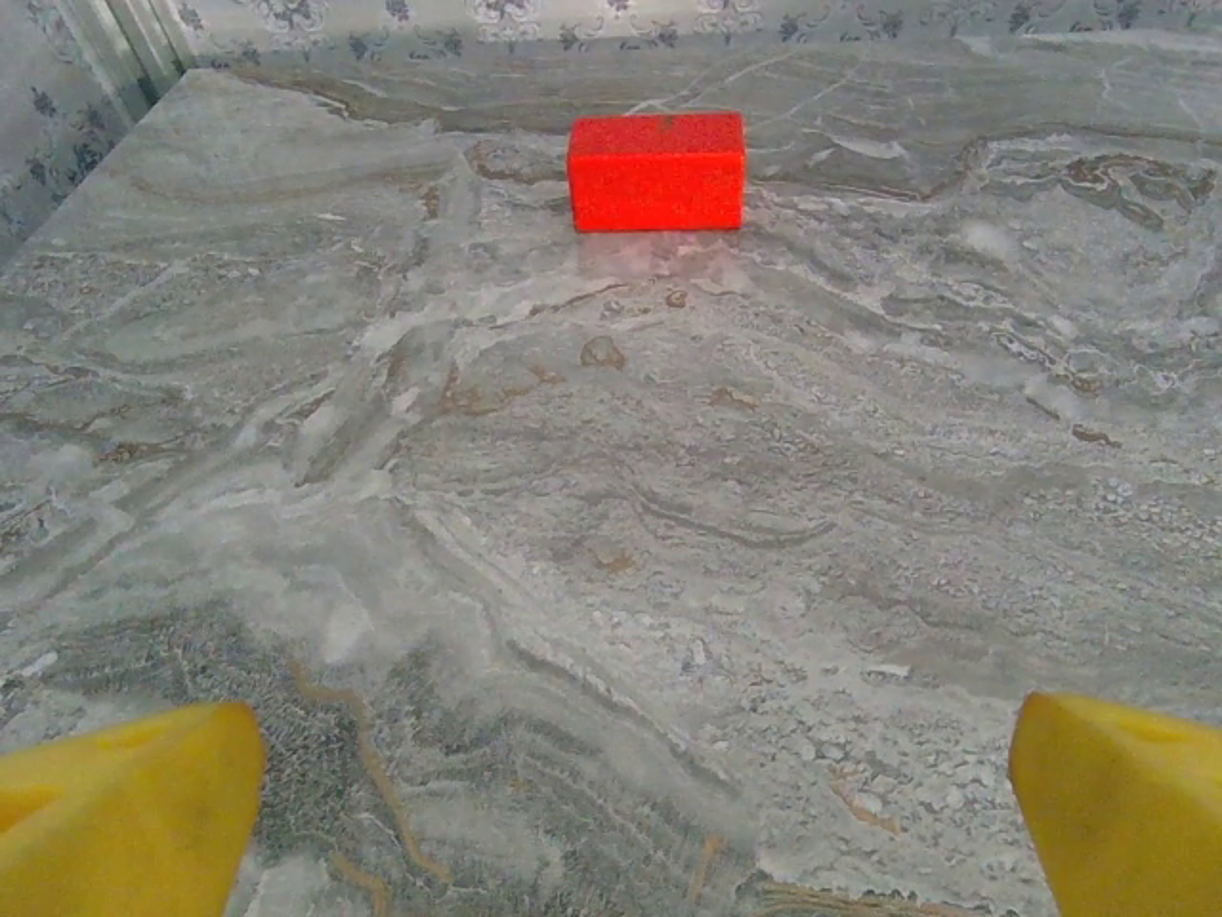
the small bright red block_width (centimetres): 4.0
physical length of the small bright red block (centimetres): 6.1
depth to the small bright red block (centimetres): 25.4
